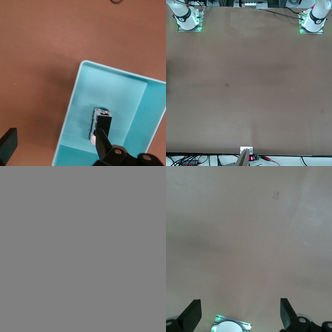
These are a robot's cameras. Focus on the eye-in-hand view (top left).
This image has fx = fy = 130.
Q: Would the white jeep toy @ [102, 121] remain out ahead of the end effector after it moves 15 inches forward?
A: no
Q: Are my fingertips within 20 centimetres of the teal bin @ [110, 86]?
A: no
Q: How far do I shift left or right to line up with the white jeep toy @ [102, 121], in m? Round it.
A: right 0.12 metres
